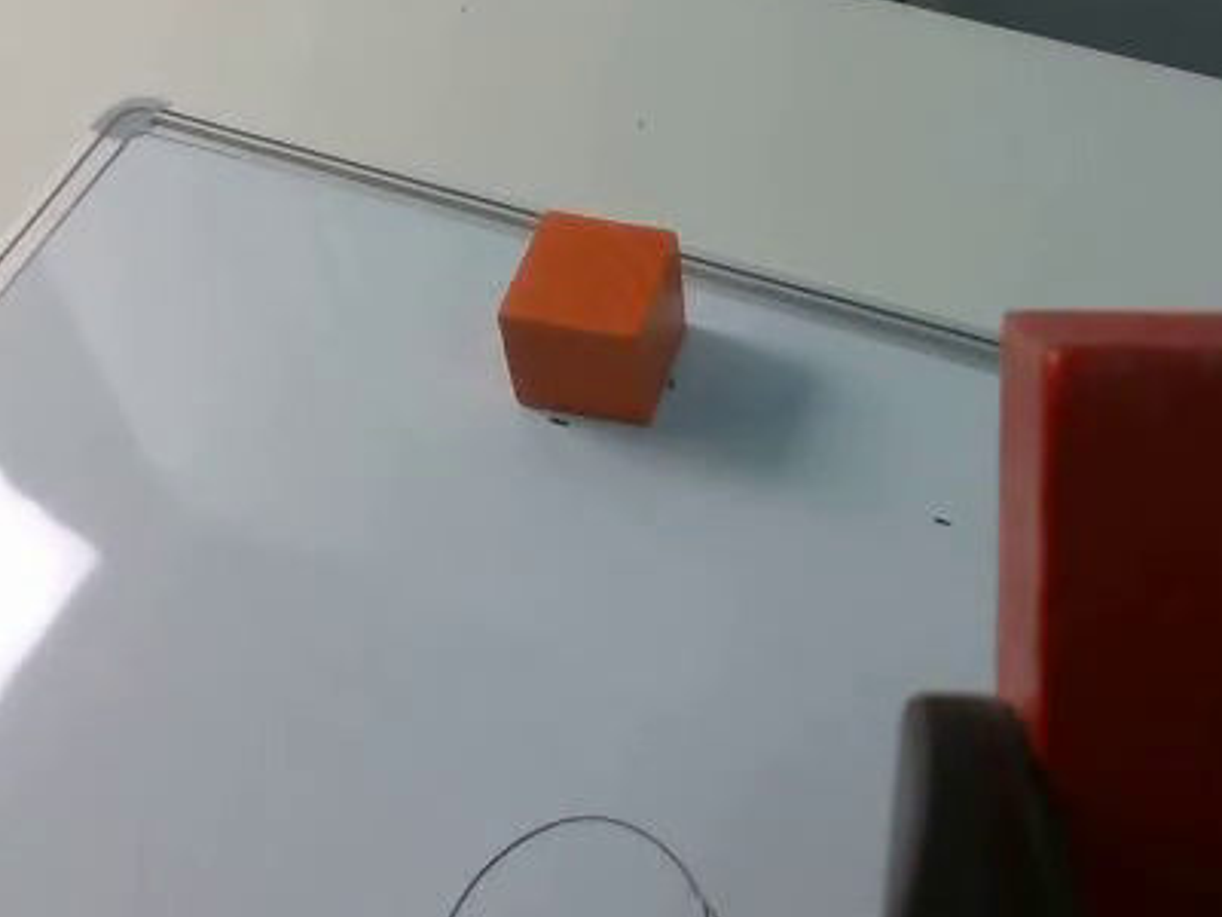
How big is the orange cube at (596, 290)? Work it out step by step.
Actual size ≈ 6.7 cm
Endpoints: (575, 412), (609, 222)
Size in the image = sqrt((609 - 575)^2 + (412 - 222)^2) = 193 px
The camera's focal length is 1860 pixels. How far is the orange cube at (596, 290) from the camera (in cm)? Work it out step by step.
Distance from the camera = focal length * actual size / size in the image = 1860 * 6.7 / 193 = 64.6 cm
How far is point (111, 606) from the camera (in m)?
0.62
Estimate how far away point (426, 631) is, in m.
0.60
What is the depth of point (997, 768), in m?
0.10
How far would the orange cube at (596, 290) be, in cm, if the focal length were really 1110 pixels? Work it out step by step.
Distance from the camera = focal length * actual size / size in the image = 1110 * 6.7 / 193 = 38.5 cm
